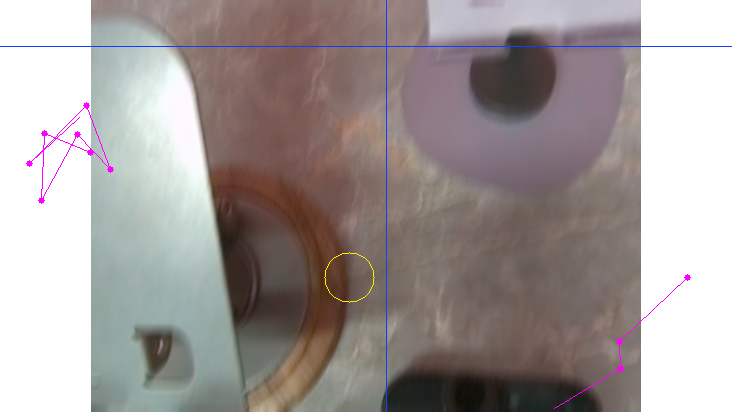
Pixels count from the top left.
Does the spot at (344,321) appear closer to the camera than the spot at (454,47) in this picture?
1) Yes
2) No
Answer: 2) No
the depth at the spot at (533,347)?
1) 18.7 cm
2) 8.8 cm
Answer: 1) 18.7 cm
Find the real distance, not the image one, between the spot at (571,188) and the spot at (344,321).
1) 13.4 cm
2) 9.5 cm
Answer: 2) 9.5 cm
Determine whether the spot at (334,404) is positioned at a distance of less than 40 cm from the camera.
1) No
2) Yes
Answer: 2) Yes
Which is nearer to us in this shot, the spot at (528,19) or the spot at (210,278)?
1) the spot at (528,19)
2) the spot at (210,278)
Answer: 2) the spot at (210,278)
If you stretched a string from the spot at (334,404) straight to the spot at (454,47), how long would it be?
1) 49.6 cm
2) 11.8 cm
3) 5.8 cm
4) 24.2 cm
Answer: 2) 11.8 cm
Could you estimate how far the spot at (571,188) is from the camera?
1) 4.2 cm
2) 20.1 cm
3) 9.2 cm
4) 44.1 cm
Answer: 2) 20.1 cm
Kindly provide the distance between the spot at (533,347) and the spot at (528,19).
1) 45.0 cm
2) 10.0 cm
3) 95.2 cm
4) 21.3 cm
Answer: 2) 10.0 cm
